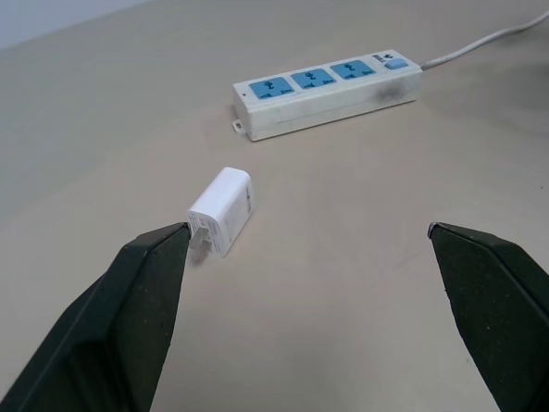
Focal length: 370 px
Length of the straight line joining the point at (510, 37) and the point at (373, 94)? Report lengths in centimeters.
Best guess: 24.0cm.
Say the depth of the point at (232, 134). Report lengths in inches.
Maybe 13.0in.
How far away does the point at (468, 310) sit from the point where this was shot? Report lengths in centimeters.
Roughly 8.3cm from the viewpoint.
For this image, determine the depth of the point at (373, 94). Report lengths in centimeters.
Roughly 33.1cm from the viewpoint.
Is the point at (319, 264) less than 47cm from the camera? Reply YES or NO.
YES
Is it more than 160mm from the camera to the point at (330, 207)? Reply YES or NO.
YES
